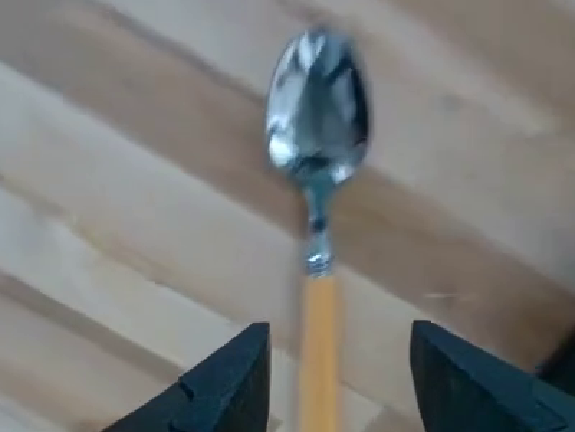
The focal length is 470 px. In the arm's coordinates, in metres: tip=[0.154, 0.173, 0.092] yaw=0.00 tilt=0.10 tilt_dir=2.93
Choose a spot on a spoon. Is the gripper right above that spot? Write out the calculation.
Spoon: pixel (316, 128)
Going straight down, the gripper lands at: (349, 223)
Offset right in the picture: about -0.014 m
Offset up in the picture: about 0.041 m
Picture right, in the arm's axes = (cos(yaw), sin(yaw)) = (cos(0.00), sin(0.00)) = (1.000, 0.000)
Picture up, in the arm's axes = (-sin(yaw), cos(yaw)) = (0.000, 1.000)
Move = offset right * picture right + offset up * picture up = -0.014 * (1.000, 0.000) + 0.041 * (0.000, 1.000) = (-0.014, 0.041) m
Goal = tip + move = (0.154, 0.173) + (-0.014, 0.041) = (0.140, 0.214) m
Length of the move = sqrt((-0.014)^2 + 0.041^2) = 0.043 m
Lined up (within 0.02 m)? 0.043 >= 0.02, so no
